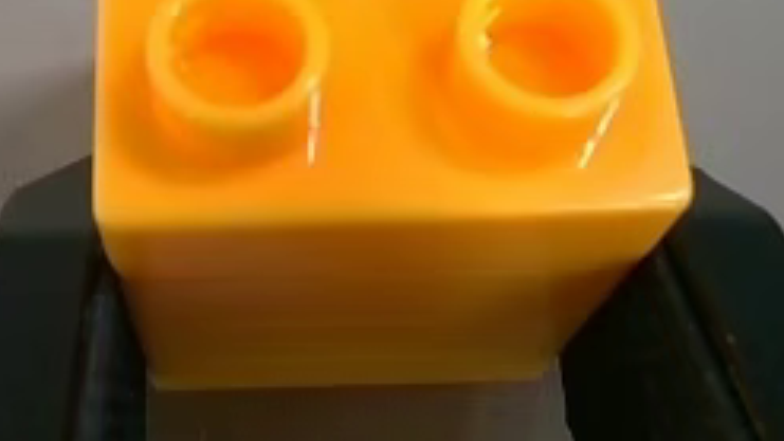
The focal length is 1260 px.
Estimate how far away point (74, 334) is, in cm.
7.0
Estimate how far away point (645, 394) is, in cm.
7.6
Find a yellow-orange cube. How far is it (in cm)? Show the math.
Pixel: (392, 150)
Opposite edges: (96, 64), (664, 50)
Span in the image = sqrt((664 - 96)^2 + (64 - 50)^2) = 568 px
Real span: about 3.5 cm
Distance = focal length * real span / span in the image = 1260 * 3.5 / 568 = 7.8 cm
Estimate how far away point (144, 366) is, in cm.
9.0
